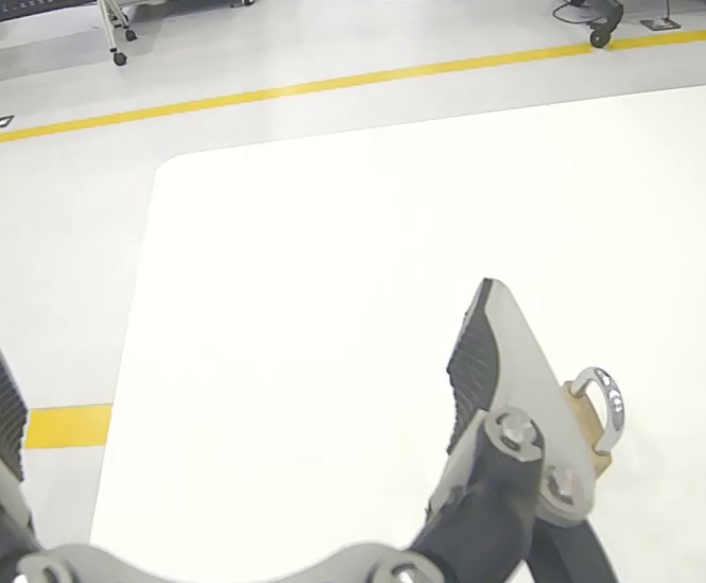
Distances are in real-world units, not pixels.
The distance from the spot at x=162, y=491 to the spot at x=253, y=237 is 0.2 meters.
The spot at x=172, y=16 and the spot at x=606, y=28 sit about 2.1 meters from each other.
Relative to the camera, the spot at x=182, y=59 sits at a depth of 2.3 meters.
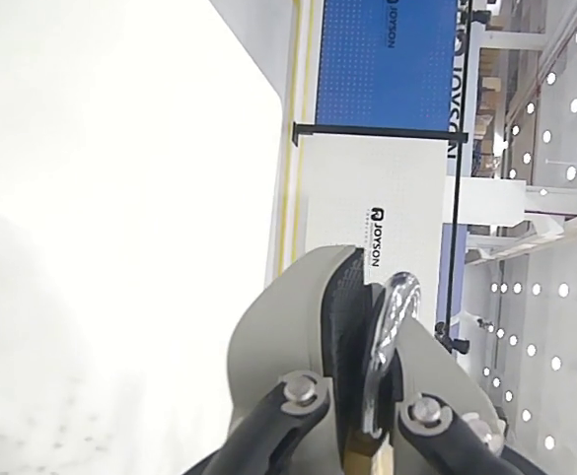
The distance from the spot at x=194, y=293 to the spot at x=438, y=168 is 3.0 meters.
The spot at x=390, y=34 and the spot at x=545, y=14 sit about 6.4 meters from each other.
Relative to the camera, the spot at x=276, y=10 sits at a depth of 2.9 meters.
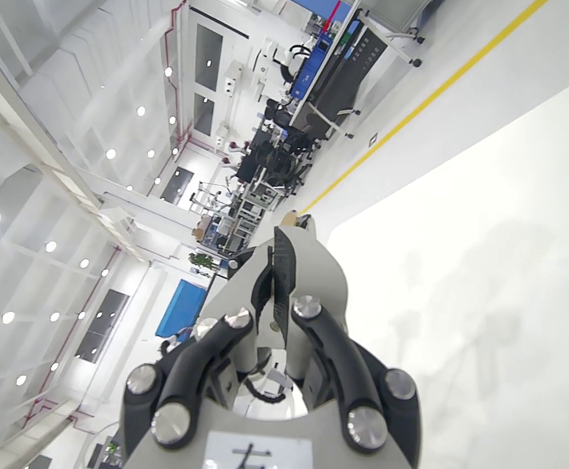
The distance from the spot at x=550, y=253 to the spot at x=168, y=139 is 8.5 meters.
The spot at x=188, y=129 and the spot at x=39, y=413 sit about 8.5 meters from each other.
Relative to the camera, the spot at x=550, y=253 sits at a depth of 0.3 meters.
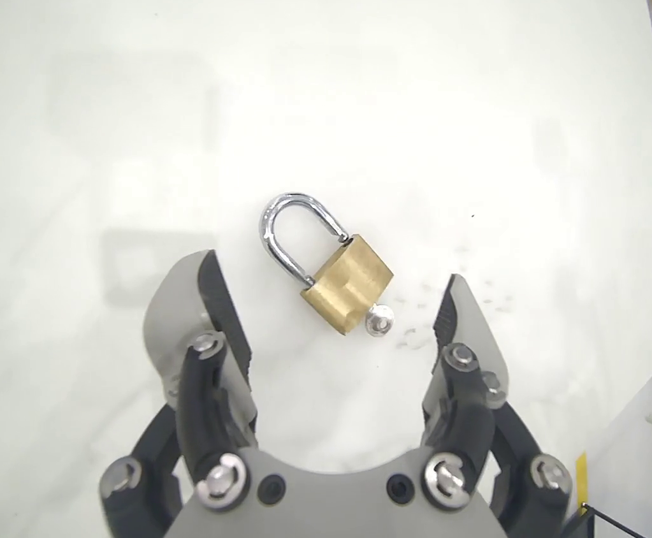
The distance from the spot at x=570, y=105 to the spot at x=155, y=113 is 0.3 meters.
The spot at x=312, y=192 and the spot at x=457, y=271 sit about 0.1 meters from each other.
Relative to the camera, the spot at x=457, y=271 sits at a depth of 0.2 meters.
